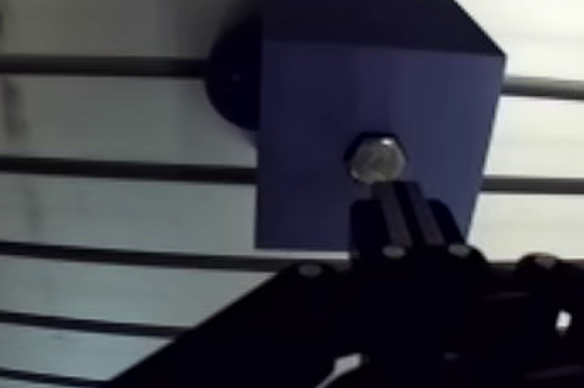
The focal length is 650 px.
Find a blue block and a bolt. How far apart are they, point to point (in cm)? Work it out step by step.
Blue block: pixel (321, 100), depth ≈ 19.4 cm
Bolt: pixel (377, 159), depth ≈ 19.9 cm
Offset in the image plane ≈ 2.5 cm
Depth offset = 19.9 - 19.4 = 0.5 cm
Distance = √(offset in the image plane² + depth offset²) = √(2.5² + 0.5²) = 2.5 cm
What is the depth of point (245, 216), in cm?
29.9
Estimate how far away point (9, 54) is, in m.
0.26
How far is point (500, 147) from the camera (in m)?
0.28
